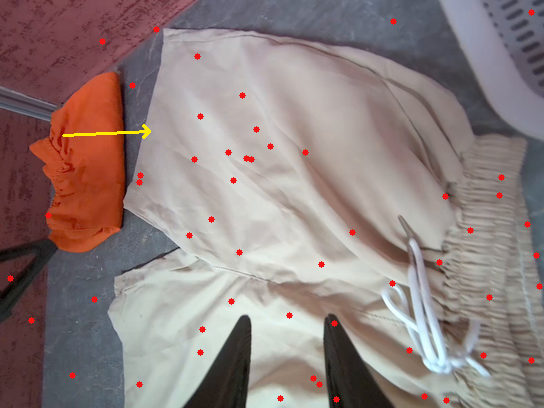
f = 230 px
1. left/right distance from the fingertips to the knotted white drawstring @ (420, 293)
10.2 centimetres to the right
